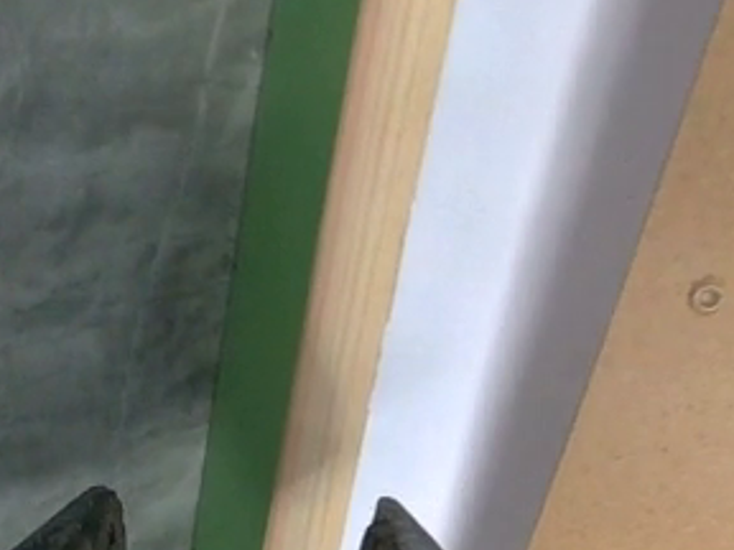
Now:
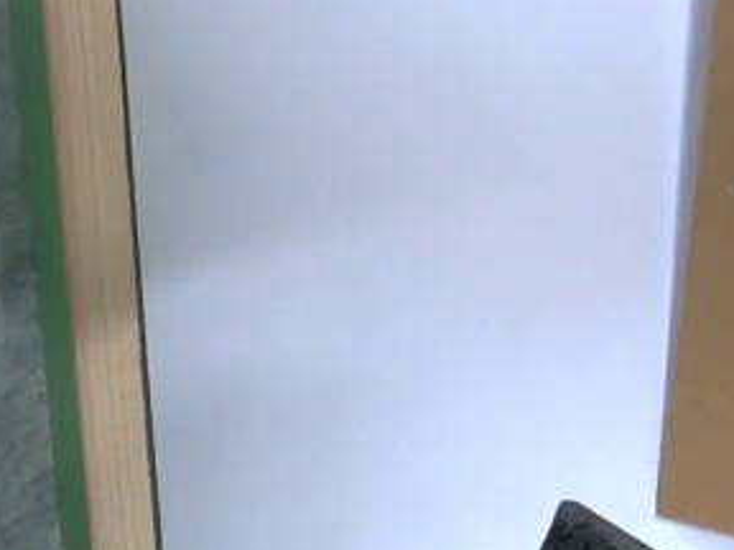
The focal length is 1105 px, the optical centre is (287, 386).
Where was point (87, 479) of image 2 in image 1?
[289, 403]
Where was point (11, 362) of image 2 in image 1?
[197, 203]
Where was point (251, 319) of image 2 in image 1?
[507, 194]
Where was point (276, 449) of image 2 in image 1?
[484, 374]
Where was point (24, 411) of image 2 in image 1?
[198, 278]
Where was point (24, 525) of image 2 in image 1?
[160, 441]
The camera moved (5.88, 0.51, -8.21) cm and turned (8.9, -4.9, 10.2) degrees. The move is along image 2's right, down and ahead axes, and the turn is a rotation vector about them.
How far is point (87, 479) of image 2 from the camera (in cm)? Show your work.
In image 1: (289, 403)
Lens distortion: small
With the camera's turn undone = (289, 403) rotated by (-8.9, 4.9, -10.2) degrees = (403, 567)
Parallax in x = 403 − 87 = 316 px
Pixels from centre = 403 − 287 = 116 px
Depth = (focal length × move right − pixels from centre × move ahead) ÷ parallax = (1105 × 5.88 − 116 × (-8.21)) ÷ 316 = (6497.4 − (-952.36)) ÷ 316 = 7449.76 ÷ 316 = 23.6 cm
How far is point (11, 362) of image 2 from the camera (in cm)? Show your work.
In image 1: (197, 203)
Lens distortion: small
With the camera's turn undone = (197, 203) rotated by (-8.9, 4.9, -10.2) degrees = (277, 386)
Parallax in x = 277 − 11 = 266 px
Pixels from centre = 277 − 287 = -10 px
Depth = (focal length × move right − pixels from centre × move ahead) ÷ parallax = (1105 × 5.88 − (-10) × (-8.21)) ÷ 266 = (6497.4 − 82.1) ÷ 266 = 6415.3 ÷ 266 = 24.1 cm
